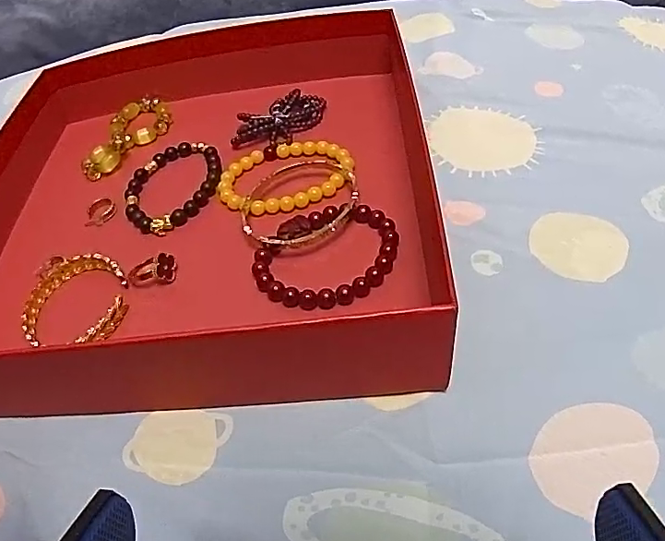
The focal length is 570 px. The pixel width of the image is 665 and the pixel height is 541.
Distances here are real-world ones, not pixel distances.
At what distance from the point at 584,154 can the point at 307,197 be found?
15.4cm

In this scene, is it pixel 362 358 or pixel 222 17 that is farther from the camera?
pixel 222 17

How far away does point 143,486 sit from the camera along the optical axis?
0.643ft

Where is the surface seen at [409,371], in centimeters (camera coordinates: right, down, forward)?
(2.7, 3.5, 19.6)

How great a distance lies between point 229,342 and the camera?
18.1 cm

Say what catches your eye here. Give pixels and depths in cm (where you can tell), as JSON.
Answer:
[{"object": "red open box", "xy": [178, 377], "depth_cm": 19.5}, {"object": "gold bangle", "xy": [77, 294]}, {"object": "dark red bead bracelet", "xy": [326, 261]}, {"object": "orange bead bracelet", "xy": [284, 174]}, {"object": "yellow stone bracelet", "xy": [127, 137]}]

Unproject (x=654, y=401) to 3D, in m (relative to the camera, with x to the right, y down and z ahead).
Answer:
(0.125, 0.048, 0.192)

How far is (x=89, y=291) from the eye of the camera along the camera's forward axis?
0.872 feet

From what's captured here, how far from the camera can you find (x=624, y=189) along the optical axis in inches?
10.68

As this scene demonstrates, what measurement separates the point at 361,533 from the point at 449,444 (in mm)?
45

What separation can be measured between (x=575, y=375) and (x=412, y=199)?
118mm

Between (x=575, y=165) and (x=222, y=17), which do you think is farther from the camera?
(x=222, y=17)

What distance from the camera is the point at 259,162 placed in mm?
313

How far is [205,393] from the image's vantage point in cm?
20.5

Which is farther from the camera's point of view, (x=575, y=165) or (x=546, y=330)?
(x=575, y=165)

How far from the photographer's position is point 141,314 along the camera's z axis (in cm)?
25.2

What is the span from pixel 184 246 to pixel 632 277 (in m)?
0.213

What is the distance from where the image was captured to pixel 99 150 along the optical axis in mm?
335
